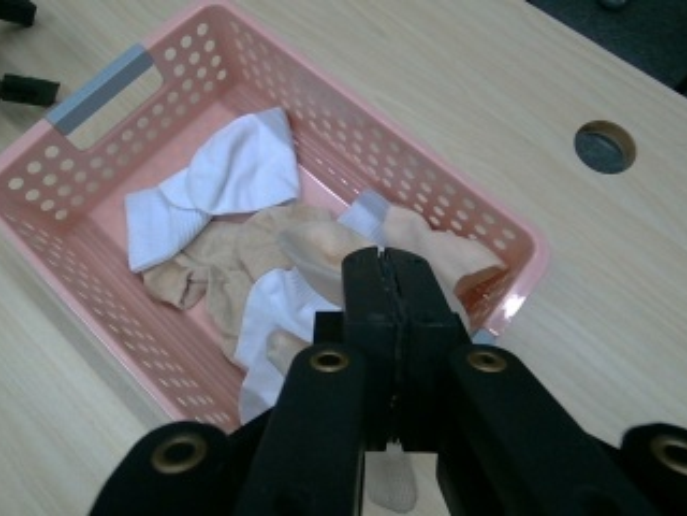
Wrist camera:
Tell me the distance between the camera and the spot at <486, 308>. Use centimetres. Roughly is fine. Roughly 27 cm.
From the camera, how far is the white sock at <230, 179>, in centimetres? Roughly is fine. It may not be in the frame, in which case answer "NOT_FOUND". Roughly 35 cm.
